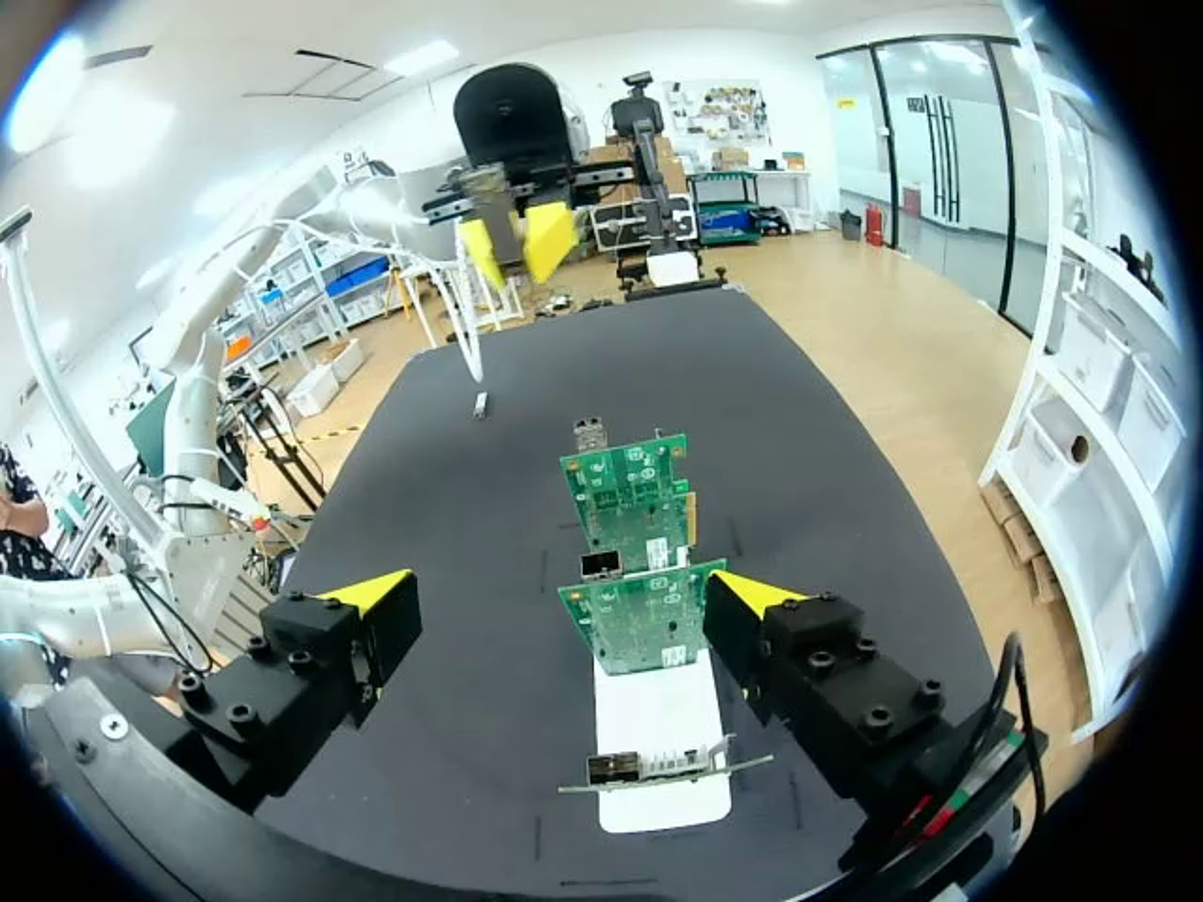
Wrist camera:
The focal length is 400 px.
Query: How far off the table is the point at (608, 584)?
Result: 14.6 cm
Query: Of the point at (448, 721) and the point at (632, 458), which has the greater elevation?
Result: the point at (632, 458)
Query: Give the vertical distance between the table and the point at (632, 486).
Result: 11.8 cm
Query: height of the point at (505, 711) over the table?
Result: 0.0 cm
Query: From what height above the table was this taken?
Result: 27.8 cm
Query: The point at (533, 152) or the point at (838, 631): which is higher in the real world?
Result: the point at (533, 152)
